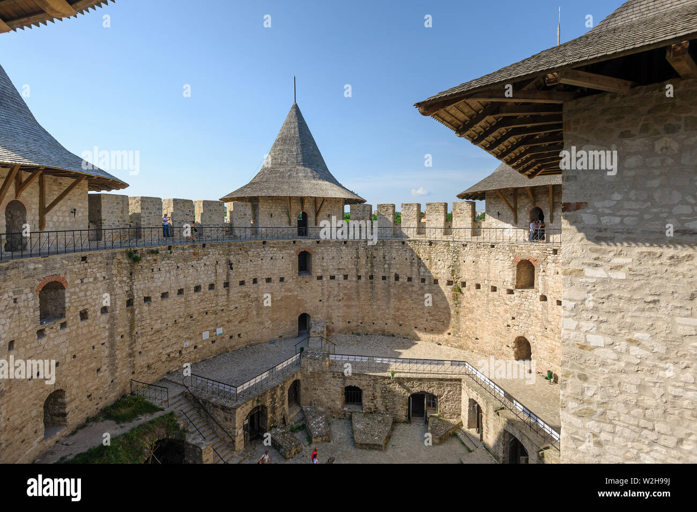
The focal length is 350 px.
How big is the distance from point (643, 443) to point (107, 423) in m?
13.1

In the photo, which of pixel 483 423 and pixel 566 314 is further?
pixel 483 423

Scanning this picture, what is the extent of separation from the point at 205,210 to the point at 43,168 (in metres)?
6.60

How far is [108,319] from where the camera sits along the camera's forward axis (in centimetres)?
1153

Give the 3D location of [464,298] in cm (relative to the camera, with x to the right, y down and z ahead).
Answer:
(554, 205, 1689)

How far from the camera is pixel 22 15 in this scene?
529 cm

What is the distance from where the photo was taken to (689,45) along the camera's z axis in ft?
12.8

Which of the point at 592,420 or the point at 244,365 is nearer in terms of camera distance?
the point at 592,420

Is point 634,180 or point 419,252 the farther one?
point 419,252

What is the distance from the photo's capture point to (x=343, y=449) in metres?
12.8

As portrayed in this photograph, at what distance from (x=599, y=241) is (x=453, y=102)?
2.74 metres

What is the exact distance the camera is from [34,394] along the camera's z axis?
9117mm

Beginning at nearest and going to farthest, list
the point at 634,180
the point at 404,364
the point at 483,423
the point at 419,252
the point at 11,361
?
the point at 634,180, the point at 11,361, the point at 483,423, the point at 404,364, the point at 419,252

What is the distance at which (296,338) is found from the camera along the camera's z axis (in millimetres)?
18141

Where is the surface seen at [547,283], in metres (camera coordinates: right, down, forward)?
(7.97, 1.09, 14.15)

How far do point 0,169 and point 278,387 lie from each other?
35.0ft

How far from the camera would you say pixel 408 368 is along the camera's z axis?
14.7 metres

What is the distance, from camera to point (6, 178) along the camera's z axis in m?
8.92

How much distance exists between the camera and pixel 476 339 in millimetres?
16547

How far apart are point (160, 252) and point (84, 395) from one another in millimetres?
5171

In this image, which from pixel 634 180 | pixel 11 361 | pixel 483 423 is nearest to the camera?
pixel 634 180

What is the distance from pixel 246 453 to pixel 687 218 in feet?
43.2

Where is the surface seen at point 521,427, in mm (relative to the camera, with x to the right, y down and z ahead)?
(5244, 5203, 10727)
